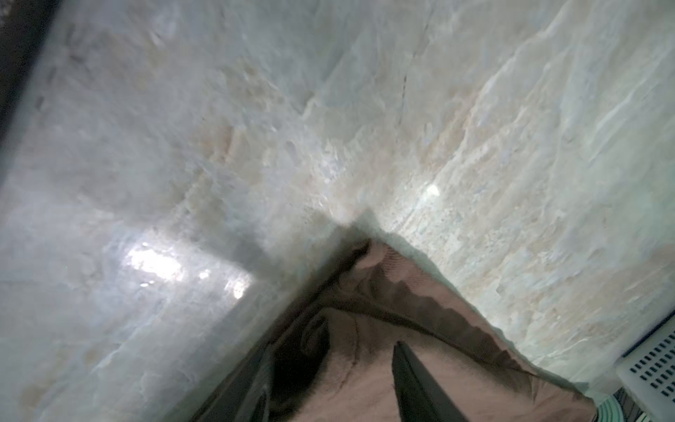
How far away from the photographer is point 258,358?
8.2cm

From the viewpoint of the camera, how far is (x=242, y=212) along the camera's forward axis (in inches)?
3.56

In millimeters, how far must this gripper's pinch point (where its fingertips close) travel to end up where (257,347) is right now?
50

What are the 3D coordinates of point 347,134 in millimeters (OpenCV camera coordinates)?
(6, -30, 91)

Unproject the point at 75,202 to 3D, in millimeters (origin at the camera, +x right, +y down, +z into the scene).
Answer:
(-78, -4, 72)

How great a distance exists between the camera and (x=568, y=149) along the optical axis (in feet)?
0.45

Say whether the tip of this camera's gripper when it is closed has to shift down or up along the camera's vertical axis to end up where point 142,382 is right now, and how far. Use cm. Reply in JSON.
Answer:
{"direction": "down", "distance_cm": 2.0}

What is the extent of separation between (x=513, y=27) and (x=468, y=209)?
0.252 feet

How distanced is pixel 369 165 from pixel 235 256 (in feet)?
0.22

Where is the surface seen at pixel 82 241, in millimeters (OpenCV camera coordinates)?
(-81, 7, 77)

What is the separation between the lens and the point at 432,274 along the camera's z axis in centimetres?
14.7

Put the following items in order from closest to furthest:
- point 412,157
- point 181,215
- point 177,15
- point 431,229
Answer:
point 177,15 → point 181,215 → point 412,157 → point 431,229

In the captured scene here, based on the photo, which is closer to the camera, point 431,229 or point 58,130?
point 58,130

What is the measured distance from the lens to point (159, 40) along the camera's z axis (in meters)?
0.06

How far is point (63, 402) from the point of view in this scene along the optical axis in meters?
0.10

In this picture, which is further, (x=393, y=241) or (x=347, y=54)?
(x=393, y=241)

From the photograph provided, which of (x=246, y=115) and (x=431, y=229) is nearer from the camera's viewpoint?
(x=246, y=115)

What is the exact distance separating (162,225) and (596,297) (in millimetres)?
411

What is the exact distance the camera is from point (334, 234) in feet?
0.36

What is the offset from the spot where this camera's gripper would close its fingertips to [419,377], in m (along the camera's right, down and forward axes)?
(0.028, -0.005, -0.021)

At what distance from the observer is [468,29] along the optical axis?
0.09 metres

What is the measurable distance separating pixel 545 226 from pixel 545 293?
0.09 m

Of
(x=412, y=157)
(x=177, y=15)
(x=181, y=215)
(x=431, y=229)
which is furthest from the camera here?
(x=431, y=229)

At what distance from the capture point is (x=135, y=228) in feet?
0.26

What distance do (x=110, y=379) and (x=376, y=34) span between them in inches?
6.63

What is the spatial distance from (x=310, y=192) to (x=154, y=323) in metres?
0.08

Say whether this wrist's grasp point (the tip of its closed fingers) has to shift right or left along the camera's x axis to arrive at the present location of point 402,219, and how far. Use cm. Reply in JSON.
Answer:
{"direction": "right", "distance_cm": 3.6}
